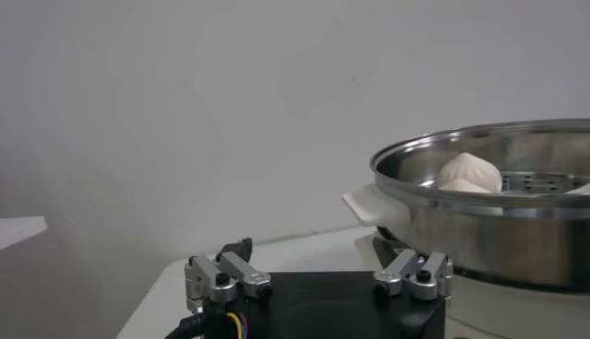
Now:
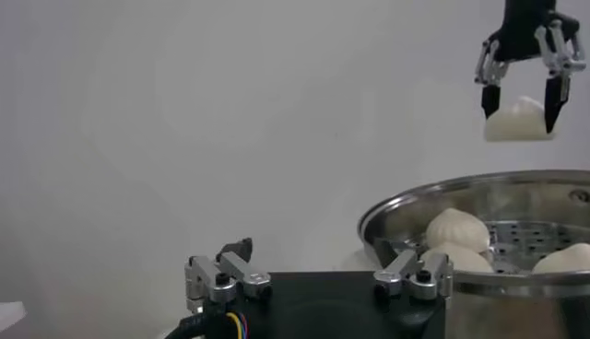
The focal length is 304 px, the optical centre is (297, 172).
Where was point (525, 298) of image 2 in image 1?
[532, 219]
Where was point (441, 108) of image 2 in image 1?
[467, 58]
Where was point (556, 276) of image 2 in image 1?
[568, 197]
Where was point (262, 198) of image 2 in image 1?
[276, 140]
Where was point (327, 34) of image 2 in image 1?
out of view
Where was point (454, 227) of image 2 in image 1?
[468, 166]
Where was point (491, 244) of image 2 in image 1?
[503, 190]
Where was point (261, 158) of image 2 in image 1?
[277, 100]
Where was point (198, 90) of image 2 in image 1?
[217, 24]
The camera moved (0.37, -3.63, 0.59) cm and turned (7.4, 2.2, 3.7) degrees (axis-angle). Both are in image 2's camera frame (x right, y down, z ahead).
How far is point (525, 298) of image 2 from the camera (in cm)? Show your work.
In image 1: (532, 219)
Lens distortion: small
With the camera's turn undone = (532, 219) rotated by (-7.4, -2.2, -3.7) degrees = (523, 243)
Shift in y = 243 − 298 = -55 px
Pixels from centre = 243 − 172 = 71 px
Depth = (focal length × move down − pixels from centre × move ahead) / shift = (304 × (-3.63) − 71 × 0.59) / (-55) = (-1103.52 − 41.89) / (-55) = -1145.41 / (-55) = 20.8 cm
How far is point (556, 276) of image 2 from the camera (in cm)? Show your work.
In image 1: (568, 197)
Lens distortion: small
With the camera's turn undone = (568, 197) rotated by (-7.4, -2.2, -3.7) degrees = (554, 219)
Shift in y = 219 − 276 = -57 px
Pixels from centre = 219 − 172 = 47 px
Depth = (focal length × move down − pixels from centre × move ahead) / shift = (304 × (-3.63) − 47 × 0.59) / (-57) = (-1103.52 − 27.73) / (-57) = -1131.25 / (-57) = 19.8 cm
